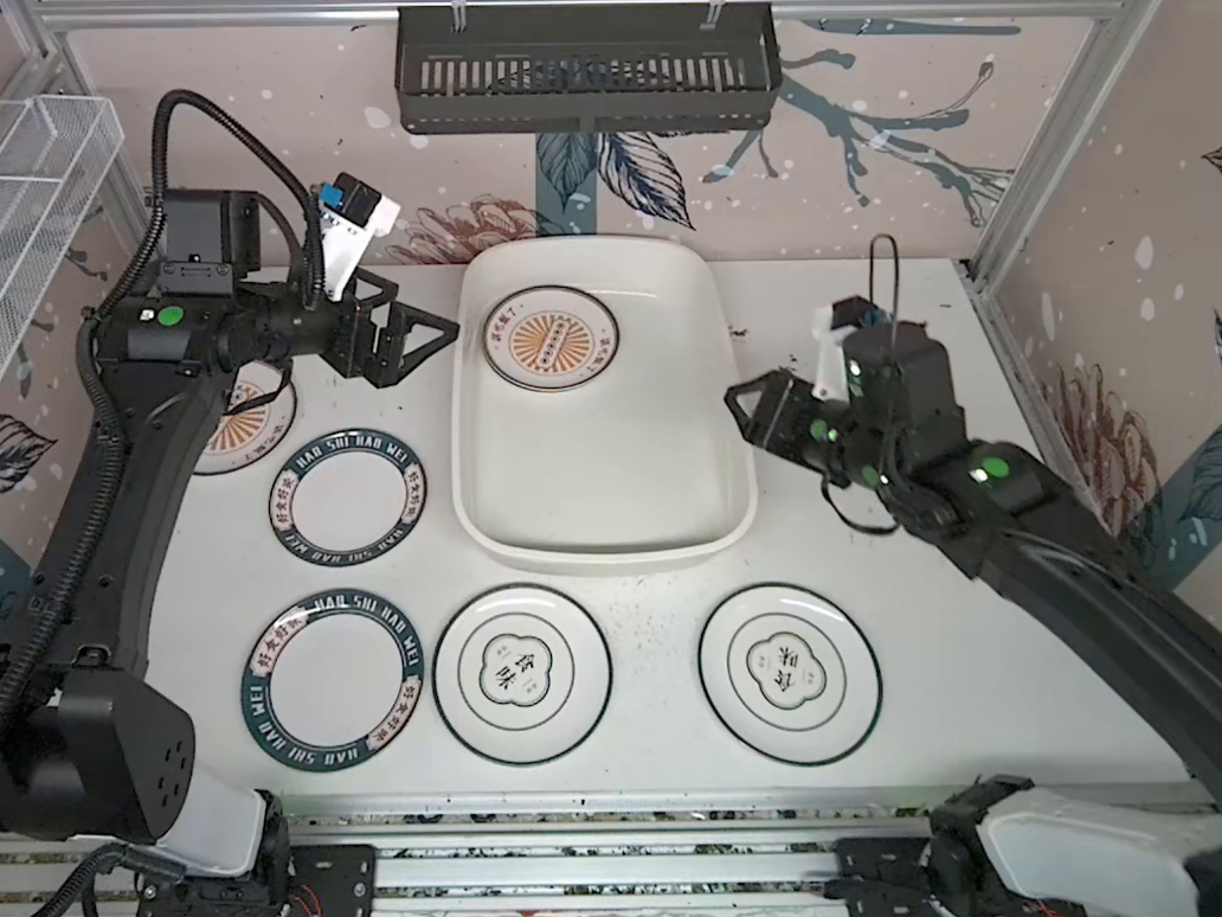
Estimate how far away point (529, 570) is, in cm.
93.3
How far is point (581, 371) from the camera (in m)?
1.10
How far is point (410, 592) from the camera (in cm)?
92.4
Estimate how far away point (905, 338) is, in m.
0.60
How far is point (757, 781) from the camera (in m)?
0.81
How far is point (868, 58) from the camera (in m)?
1.02
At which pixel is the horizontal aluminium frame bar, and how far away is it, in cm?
(66, 5), 93.5 cm
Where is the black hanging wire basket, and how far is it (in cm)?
(463, 70), 95.6 cm
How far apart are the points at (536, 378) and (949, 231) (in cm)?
63.4
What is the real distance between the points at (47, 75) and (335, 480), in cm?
55.5
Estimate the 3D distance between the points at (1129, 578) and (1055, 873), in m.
0.24
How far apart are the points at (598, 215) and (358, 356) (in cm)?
61.9
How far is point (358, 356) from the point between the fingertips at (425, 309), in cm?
10.6
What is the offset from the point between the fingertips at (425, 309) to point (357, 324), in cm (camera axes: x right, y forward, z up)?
-3.9, -10.2, -1.5
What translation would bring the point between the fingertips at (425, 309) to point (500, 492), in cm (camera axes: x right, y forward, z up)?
5.7, 24.4, -20.1
